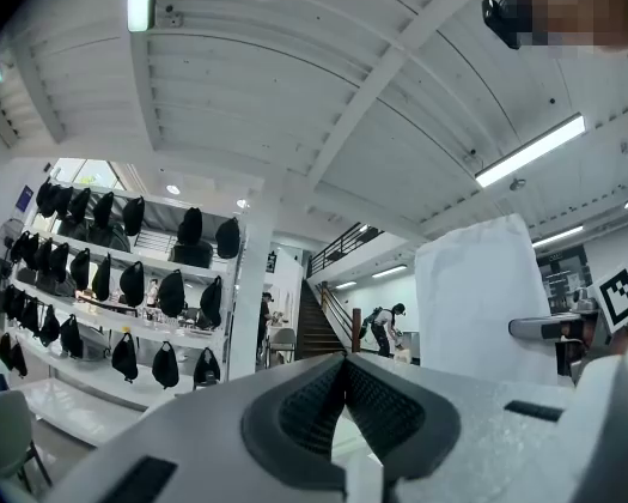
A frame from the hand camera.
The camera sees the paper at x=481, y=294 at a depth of 20.8 centimeters.
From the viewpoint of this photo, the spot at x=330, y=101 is 128.9 centimeters away.
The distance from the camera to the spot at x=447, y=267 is 26.3 centimeters.
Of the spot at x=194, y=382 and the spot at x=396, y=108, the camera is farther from the spot at x=396, y=108.
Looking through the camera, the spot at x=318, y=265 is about 610.5 centimeters away.
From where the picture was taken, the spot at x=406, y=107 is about 117.7 centimeters away.
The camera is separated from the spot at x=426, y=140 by 140.8 centimeters.
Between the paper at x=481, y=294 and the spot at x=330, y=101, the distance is 172.2 centimeters.
